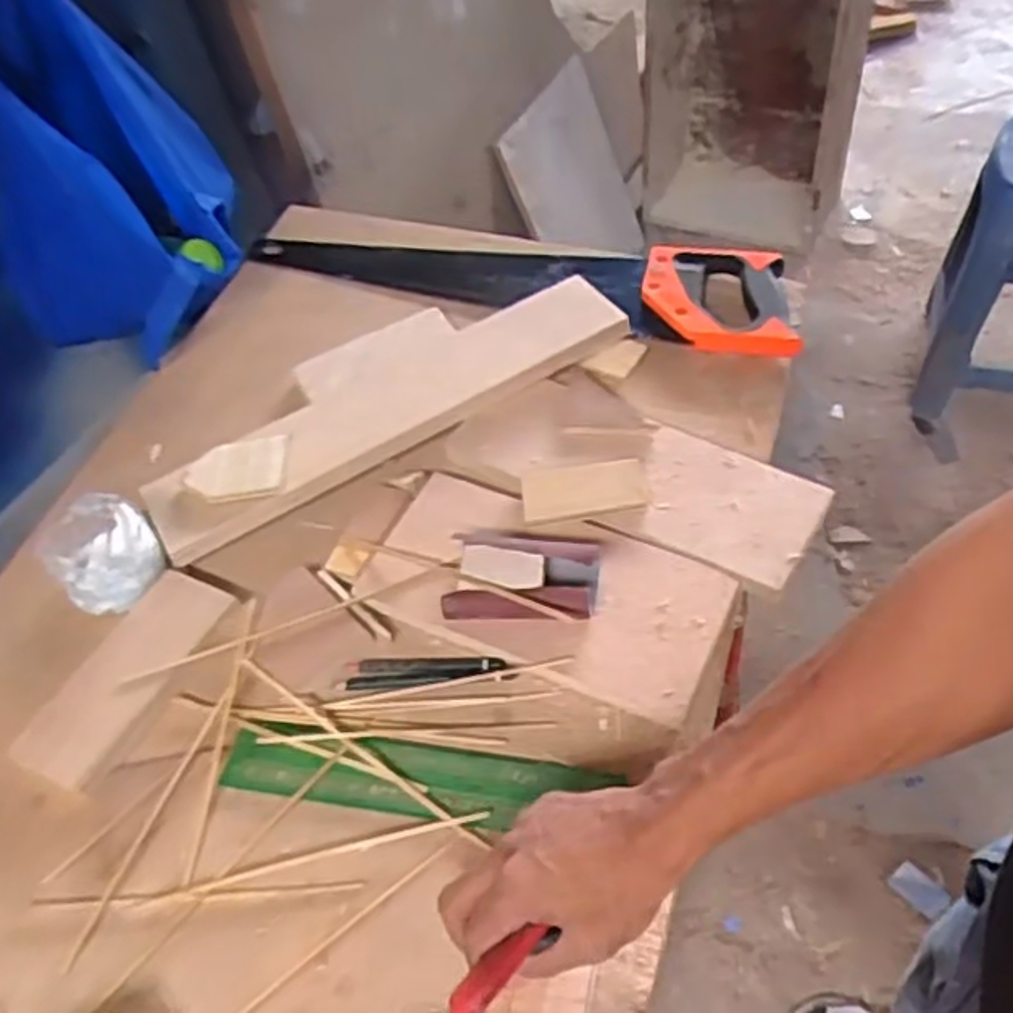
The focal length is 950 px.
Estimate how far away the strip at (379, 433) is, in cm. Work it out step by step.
Endpoints: (158, 529), (606, 298)
Actual span: about 40.5 cm
Apparent span = sqrt((606 - 158)^2 + (529 - 298)^2) = 504 px
Depth = focal length * actual span / apparent span = 950 * 40.5 / 504 = 76.3 cm
